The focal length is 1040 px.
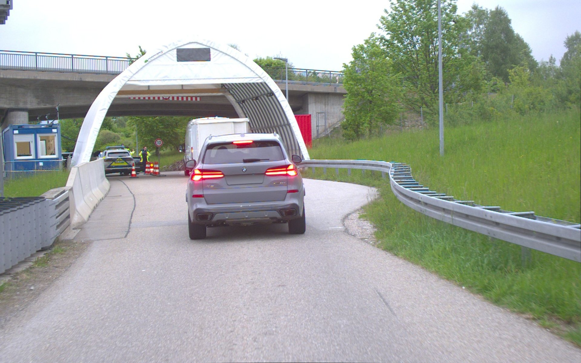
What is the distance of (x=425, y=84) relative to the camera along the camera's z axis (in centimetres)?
6701

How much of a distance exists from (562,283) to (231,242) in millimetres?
8126

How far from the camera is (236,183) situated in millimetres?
16333

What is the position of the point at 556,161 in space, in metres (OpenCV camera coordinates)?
(5.41, -0.33, 20.89)

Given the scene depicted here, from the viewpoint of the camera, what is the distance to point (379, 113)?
195 feet

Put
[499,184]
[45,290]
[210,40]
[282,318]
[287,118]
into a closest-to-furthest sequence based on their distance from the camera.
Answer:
[282,318]
[45,290]
[499,184]
[210,40]
[287,118]

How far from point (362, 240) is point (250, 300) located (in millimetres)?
6089

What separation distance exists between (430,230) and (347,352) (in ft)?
24.9

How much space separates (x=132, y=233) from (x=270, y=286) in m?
8.67

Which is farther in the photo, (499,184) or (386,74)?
(386,74)

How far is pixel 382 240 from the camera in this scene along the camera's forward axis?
667 inches

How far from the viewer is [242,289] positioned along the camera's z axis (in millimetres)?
11622

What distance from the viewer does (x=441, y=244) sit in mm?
13330

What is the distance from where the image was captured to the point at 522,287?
10.1m

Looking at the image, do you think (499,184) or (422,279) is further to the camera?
(499,184)

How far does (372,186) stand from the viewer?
3191 cm

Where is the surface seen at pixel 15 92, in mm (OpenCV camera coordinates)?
(-17008, -5288, 64491)

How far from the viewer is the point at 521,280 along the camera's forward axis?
34.1 ft

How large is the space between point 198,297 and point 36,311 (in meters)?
1.73

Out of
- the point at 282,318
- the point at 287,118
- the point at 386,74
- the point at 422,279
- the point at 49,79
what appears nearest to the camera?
the point at 282,318

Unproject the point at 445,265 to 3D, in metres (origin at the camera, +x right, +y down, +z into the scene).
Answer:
(1.85, 1.02, 12.17)

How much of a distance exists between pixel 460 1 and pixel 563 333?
58.6 m
